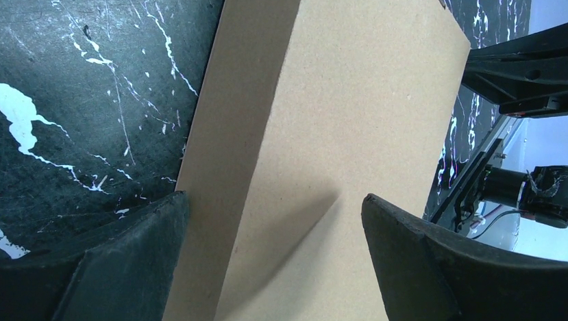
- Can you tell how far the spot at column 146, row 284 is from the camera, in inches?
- ~4.0 in
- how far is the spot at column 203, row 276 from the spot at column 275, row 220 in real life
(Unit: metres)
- ~0.041 m
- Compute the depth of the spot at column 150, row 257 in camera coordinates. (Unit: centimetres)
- ~10.4 cm
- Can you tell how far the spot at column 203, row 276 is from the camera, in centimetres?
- ~13.1 cm
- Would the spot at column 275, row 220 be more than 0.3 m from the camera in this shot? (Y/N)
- N
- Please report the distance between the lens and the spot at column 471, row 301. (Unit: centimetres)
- ~6.6 cm
